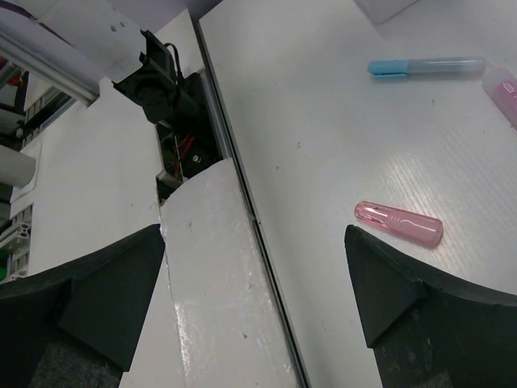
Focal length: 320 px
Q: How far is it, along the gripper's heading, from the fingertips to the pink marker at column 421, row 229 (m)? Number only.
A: 0.084
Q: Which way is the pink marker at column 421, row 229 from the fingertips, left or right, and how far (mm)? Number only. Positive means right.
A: 152
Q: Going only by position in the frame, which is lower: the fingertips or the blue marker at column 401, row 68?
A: the fingertips
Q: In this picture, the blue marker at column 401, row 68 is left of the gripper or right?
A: right
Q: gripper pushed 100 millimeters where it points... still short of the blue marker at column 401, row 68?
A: yes
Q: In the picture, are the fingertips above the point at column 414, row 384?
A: yes
